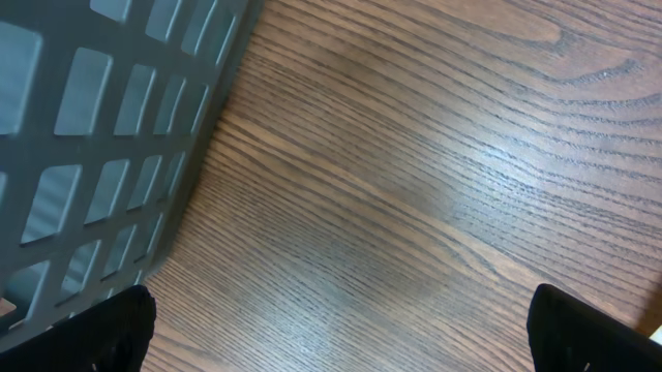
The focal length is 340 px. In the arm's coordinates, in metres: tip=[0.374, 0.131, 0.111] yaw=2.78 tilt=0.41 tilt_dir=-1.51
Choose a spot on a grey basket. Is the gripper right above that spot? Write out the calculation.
Grey basket: at (118, 66)
Going straight down, the gripper lands at: (364, 225)
Offset right in the image ≈ -0.083 m
Offset up in the image ≈ 0.075 m
Image right, in the arm's axes = (cos(yaw), sin(yaw)) = (cos(2.78), sin(2.78)) = (-0.935, 0.354)
Image up, in the arm's axes = (-sin(yaw), cos(yaw)) = (-0.354, -0.935)
Move = offset right * image right + offset up * image up = -0.083 * (-0.935, 0.354) + 0.075 * (-0.354, -0.935) = (0.051, -0.100) m
Target = tip + move = (0.374, 0.131) + (0.051, -0.100) = (0.425, 0.031) m
Distance to move = sqrt(0.051^2 + (-0.100)^2) = 0.112 m
Lined up (within 0.02 m)? 0.112 >= 0.02, so no
